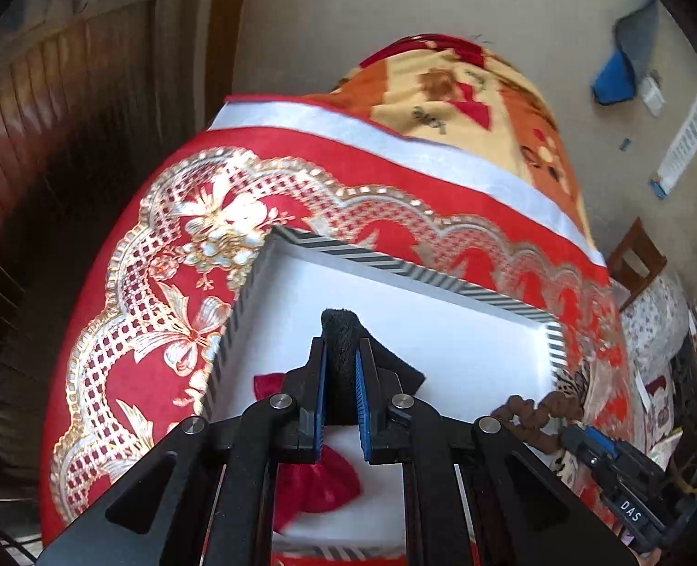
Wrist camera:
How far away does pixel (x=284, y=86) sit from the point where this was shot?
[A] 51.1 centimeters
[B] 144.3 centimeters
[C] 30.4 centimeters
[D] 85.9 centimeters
A
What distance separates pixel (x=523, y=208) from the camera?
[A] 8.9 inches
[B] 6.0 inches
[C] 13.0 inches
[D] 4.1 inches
C
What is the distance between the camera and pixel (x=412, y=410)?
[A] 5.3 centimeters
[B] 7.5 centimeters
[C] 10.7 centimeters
B
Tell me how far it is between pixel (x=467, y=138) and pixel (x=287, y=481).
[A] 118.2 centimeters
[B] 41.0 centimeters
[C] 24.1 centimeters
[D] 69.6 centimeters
B
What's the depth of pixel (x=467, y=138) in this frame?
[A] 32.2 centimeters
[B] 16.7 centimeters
A
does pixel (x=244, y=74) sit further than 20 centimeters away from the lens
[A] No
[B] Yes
B
